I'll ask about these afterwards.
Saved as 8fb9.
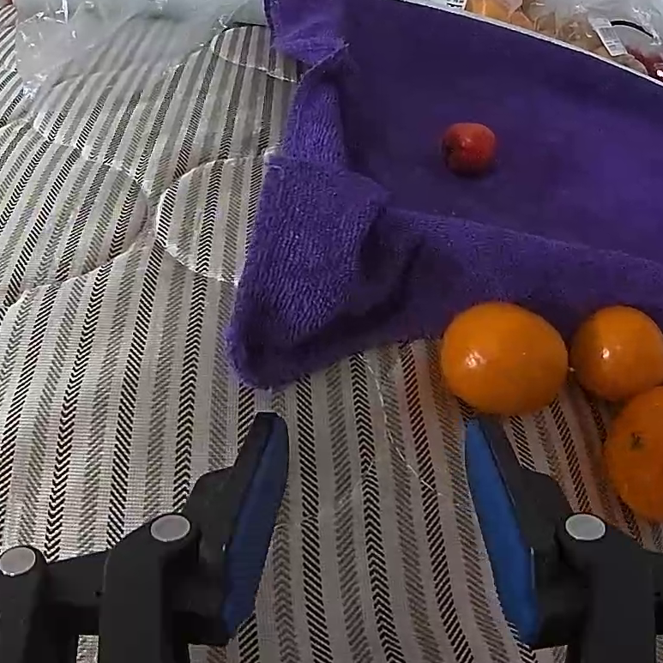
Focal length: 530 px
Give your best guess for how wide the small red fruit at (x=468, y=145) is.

2.3 centimetres

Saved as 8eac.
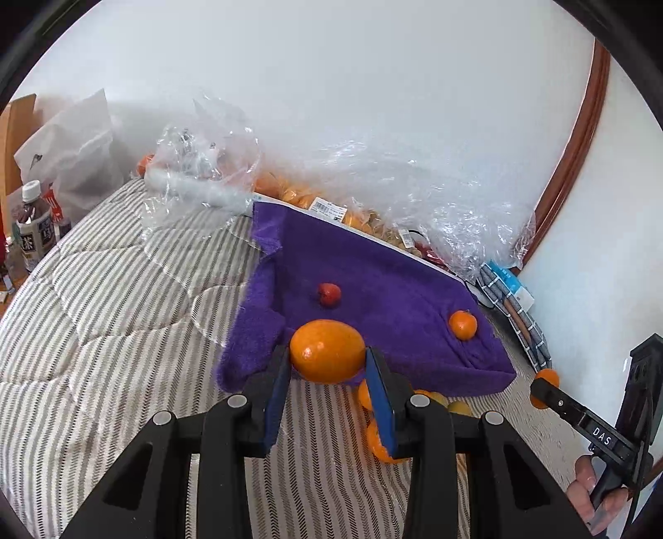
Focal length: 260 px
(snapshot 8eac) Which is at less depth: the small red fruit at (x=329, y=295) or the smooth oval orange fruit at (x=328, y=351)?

the smooth oval orange fruit

